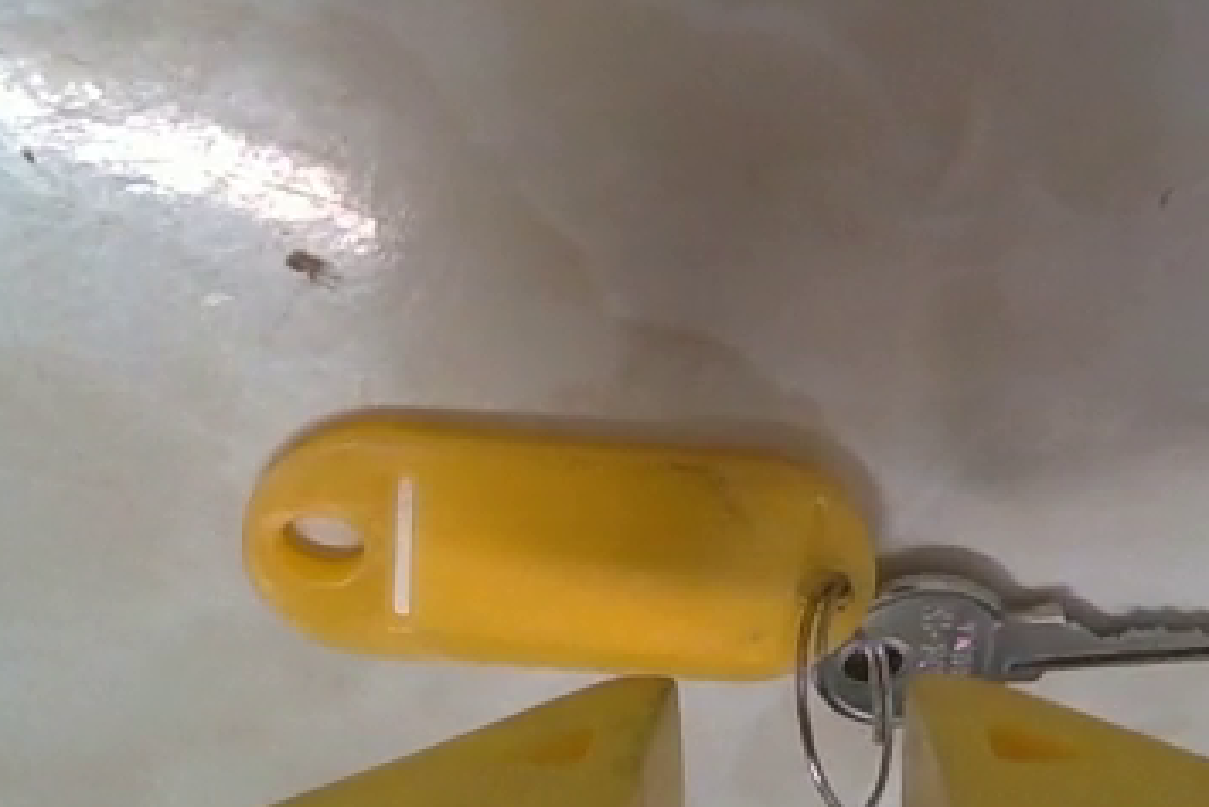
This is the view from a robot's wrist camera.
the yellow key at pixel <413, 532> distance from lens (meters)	0.101
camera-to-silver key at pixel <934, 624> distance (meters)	0.114
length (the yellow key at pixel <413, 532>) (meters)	0.049
